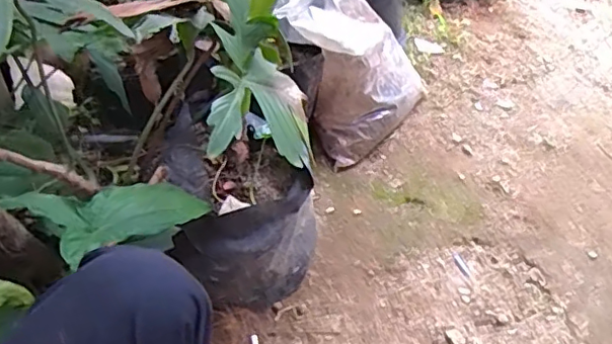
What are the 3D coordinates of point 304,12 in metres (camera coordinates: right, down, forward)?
(-0.003, -0.286, 1.062)

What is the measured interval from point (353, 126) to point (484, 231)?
12.08 inches

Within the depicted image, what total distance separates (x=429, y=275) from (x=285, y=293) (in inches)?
9.56

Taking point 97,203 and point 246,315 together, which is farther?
point 246,315

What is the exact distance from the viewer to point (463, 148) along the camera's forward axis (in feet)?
3.939

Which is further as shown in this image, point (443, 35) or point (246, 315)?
point (443, 35)

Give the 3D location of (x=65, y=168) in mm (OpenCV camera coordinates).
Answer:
(-269, -4, 664)

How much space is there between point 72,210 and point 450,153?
2.568ft

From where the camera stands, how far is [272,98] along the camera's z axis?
674 mm

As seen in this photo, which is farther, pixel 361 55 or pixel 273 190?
pixel 361 55

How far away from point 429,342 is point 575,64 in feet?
2.829

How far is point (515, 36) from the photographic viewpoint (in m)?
1.474

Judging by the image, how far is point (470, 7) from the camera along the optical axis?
1529 mm

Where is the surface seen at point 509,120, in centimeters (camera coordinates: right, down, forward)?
(43.4, -10.9, 126.9)

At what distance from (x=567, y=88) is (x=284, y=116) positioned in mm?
928

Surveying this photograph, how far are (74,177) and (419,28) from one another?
101.9cm

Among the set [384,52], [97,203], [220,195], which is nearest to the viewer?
[97,203]

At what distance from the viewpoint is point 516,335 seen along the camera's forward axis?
0.926 m

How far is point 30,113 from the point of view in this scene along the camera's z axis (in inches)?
31.61

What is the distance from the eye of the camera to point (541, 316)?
943 mm

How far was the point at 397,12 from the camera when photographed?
4.137ft

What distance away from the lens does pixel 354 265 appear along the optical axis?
3.302 ft

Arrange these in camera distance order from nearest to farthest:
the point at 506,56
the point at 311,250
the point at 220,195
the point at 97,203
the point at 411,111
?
the point at 97,203 → the point at 220,195 → the point at 311,250 → the point at 411,111 → the point at 506,56
